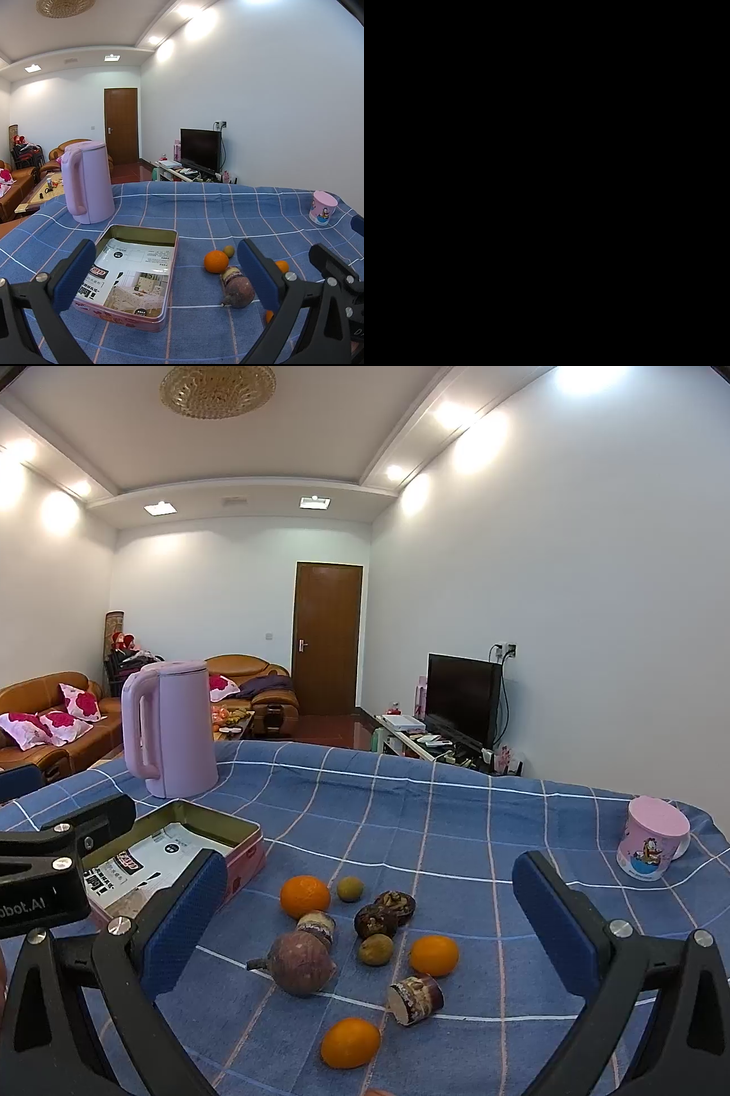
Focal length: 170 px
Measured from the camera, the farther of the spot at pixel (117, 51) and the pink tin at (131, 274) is the spot at pixel (117, 51).
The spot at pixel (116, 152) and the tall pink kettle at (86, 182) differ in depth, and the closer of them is the tall pink kettle at (86, 182).
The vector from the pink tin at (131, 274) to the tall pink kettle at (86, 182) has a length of 0.26 metres.
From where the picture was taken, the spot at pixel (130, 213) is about 0.48 metres away.
